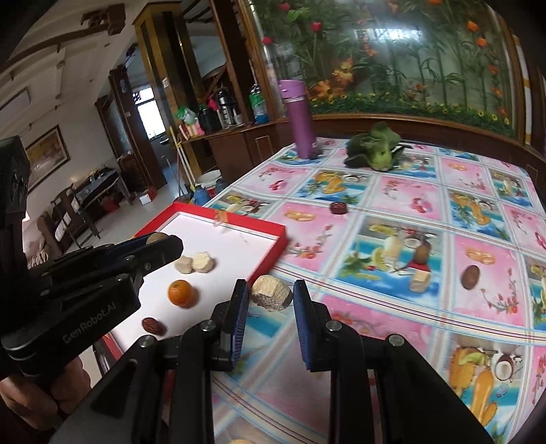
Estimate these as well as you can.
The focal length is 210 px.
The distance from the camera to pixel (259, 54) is 1085 millimetres.
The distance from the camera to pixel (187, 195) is 2277 millimetres.
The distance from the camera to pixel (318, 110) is 1191 millimetres.
